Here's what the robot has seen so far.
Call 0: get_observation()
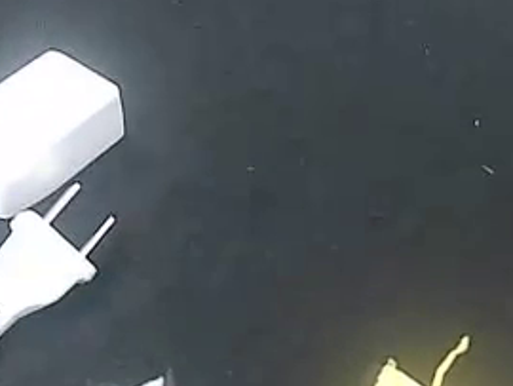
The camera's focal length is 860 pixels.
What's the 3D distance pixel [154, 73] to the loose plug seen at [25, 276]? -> 94 millimetres
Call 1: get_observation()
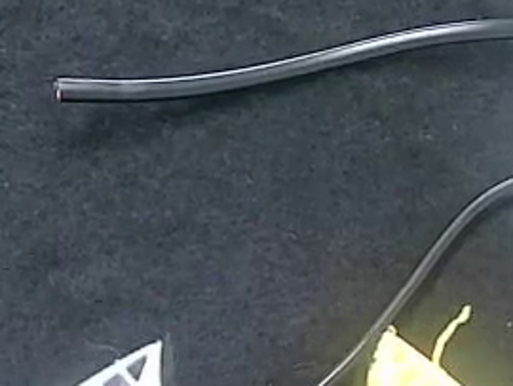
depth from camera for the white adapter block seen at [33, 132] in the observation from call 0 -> 230 millimetres
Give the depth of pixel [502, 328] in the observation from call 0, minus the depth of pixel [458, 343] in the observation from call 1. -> 42 millimetres
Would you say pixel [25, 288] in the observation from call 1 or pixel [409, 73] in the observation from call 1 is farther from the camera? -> pixel [409, 73] in the observation from call 1
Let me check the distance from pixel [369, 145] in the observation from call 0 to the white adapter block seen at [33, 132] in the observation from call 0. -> 99 millimetres
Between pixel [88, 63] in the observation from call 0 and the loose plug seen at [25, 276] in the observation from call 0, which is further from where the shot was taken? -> pixel [88, 63] in the observation from call 0
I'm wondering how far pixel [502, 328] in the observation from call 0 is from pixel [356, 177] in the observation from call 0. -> 61 millimetres
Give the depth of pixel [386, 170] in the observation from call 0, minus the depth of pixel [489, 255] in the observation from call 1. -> 65 millimetres
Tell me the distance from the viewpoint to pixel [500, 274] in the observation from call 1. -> 190 millimetres
